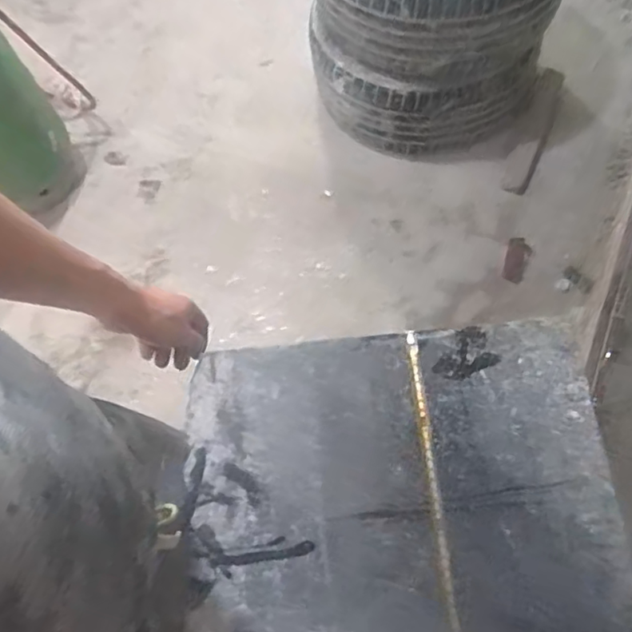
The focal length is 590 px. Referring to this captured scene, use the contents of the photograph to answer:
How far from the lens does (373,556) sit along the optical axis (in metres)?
0.518

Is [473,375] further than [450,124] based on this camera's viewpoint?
No

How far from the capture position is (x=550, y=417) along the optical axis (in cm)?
55.5

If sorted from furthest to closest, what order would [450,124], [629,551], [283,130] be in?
[283,130], [450,124], [629,551]

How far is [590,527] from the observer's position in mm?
503

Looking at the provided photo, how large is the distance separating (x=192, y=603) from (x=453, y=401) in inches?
11.99

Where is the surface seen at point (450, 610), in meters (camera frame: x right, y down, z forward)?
(0.117, 0.256, 0.488)

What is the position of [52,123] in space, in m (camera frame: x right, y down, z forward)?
(-0.679, -0.499, 1.659)

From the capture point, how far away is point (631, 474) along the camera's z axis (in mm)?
527

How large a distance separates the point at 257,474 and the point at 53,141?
1.392 m

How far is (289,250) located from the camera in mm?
1638

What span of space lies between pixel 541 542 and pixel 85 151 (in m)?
1.795

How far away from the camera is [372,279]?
1515mm

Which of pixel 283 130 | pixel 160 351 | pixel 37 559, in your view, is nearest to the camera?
pixel 37 559

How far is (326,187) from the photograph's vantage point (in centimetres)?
174.7

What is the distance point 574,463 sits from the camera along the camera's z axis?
0.534 meters

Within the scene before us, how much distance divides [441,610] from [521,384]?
22.9 cm

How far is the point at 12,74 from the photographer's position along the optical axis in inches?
59.89

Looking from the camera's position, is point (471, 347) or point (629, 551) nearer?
point (629, 551)

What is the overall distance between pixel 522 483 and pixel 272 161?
146.4 centimetres

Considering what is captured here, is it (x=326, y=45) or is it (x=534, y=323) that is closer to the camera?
(x=534, y=323)

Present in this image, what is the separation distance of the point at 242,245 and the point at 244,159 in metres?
0.320

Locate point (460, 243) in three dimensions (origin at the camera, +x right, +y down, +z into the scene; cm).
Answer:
(39.8, -19.5, 157.4)
